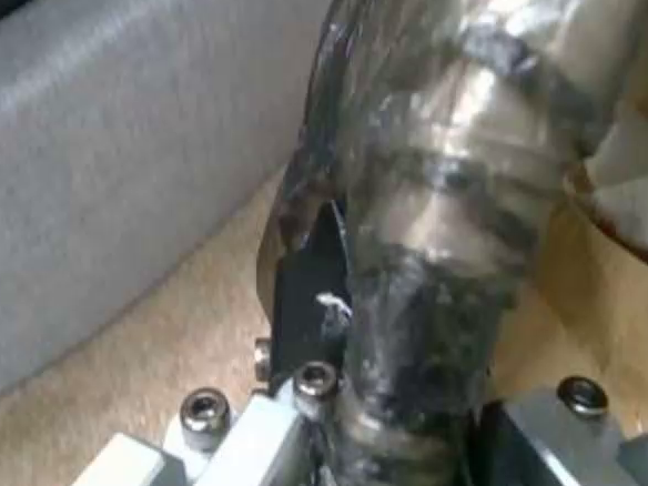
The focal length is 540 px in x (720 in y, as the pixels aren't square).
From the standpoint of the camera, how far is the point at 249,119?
37.3 centimetres

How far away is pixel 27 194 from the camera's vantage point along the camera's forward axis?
28.9cm

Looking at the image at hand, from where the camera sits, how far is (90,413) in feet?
1.20

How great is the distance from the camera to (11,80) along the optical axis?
0.843 ft

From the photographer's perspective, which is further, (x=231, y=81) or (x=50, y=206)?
(x=231, y=81)

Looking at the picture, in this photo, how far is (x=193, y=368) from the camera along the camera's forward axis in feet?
1.24

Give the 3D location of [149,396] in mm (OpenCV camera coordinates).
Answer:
(-123, 81, 369)

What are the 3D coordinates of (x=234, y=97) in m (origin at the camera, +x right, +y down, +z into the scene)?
(-0.059, -0.072, 0.353)

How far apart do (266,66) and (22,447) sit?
0.847ft

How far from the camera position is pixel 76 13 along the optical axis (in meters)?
0.27

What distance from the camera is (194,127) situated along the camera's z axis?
341 millimetres

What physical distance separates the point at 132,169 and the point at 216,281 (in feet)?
0.34

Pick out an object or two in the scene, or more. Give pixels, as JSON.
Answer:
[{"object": "crinkled bag", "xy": [439, 212]}]

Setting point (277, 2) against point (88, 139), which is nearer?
point (88, 139)

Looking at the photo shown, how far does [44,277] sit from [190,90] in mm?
129

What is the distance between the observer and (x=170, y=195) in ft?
1.18

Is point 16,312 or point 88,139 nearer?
point 88,139

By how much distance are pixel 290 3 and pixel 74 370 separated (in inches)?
9.64
